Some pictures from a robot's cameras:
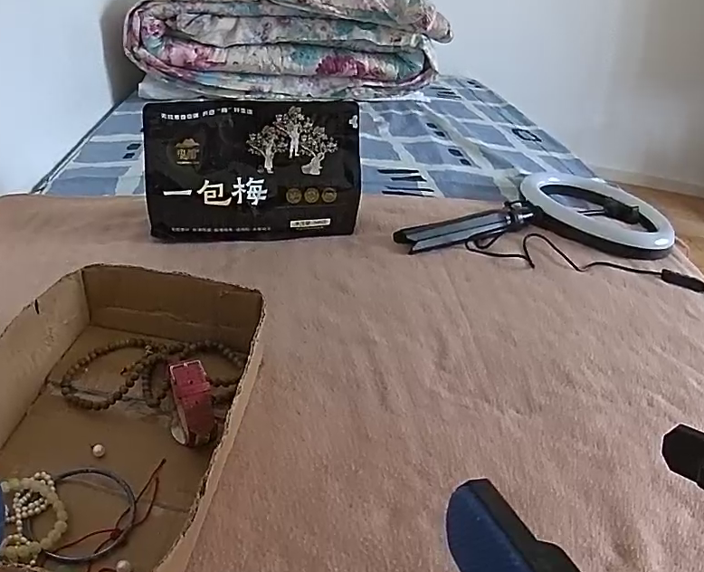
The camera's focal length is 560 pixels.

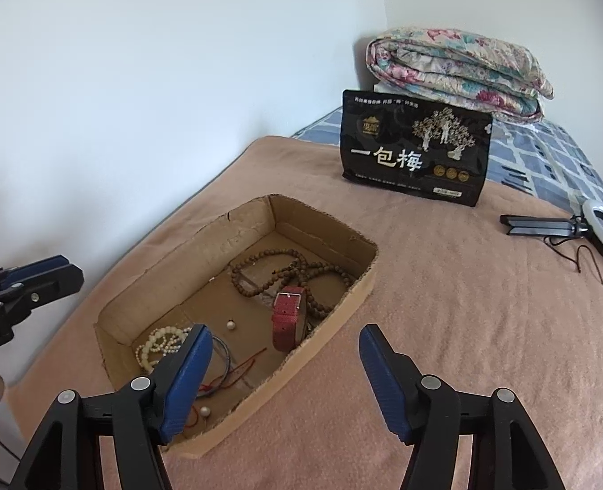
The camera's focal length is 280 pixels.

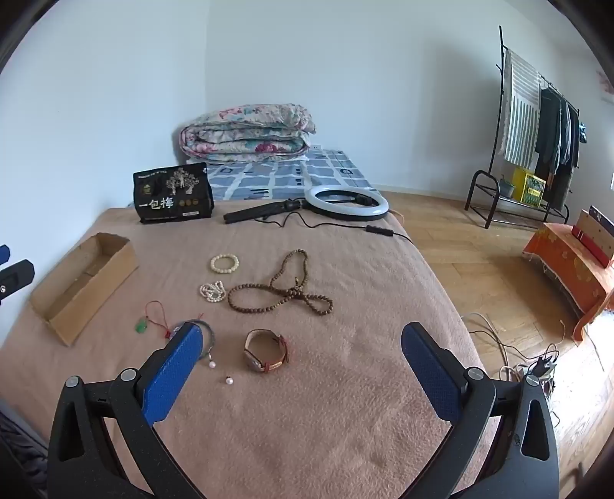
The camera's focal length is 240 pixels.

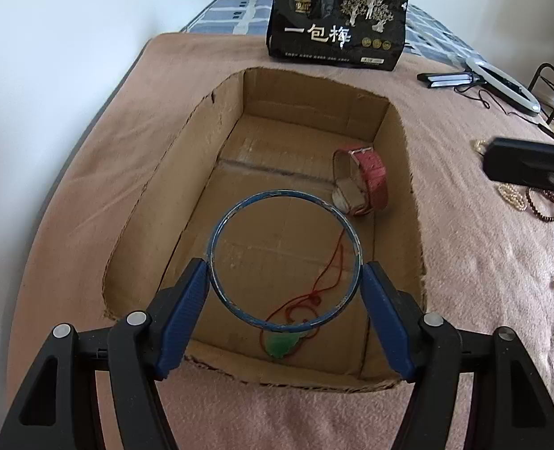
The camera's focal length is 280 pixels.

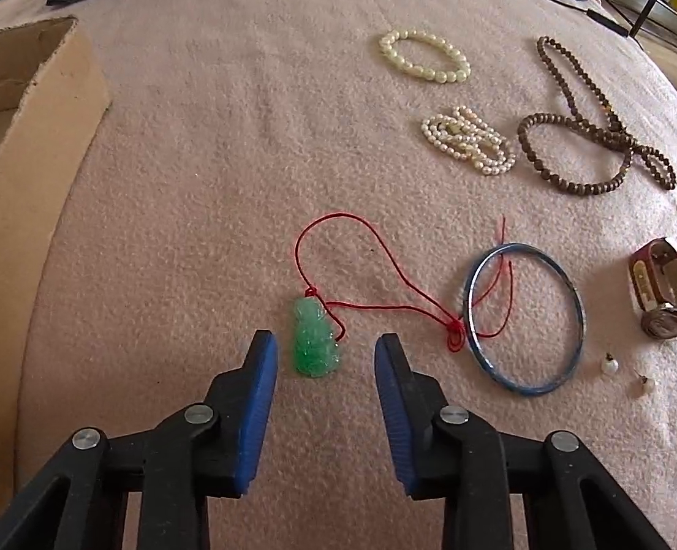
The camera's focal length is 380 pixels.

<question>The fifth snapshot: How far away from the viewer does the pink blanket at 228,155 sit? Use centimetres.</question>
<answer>17.1 centimeters</answer>
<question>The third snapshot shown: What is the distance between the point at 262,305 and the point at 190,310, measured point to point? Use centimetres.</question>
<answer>11.9 centimeters</answer>
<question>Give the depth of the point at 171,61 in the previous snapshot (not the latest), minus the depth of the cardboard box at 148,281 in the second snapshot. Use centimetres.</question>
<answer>11.5 centimeters</answer>
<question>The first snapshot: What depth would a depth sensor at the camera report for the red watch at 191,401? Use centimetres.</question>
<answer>32.5 centimeters</answer>
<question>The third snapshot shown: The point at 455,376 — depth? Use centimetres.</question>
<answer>6.2 centimeters</answer>
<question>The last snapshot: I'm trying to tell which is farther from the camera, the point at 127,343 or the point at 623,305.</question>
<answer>the point at 623,305</answer>
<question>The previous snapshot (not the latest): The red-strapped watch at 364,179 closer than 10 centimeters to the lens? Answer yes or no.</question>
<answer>no</answer>
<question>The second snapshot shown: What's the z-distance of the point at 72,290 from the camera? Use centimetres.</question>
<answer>12.6 centimeters</answer>
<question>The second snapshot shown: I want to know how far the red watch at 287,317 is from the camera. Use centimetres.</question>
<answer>21.1 centimeters</answer>
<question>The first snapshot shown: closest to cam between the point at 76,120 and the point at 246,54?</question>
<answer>the point at 76,120</answer>
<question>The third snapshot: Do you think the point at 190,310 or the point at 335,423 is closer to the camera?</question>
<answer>the point at 335,423</answer>
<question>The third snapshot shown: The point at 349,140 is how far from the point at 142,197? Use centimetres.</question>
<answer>147.7 centimeters</answer>
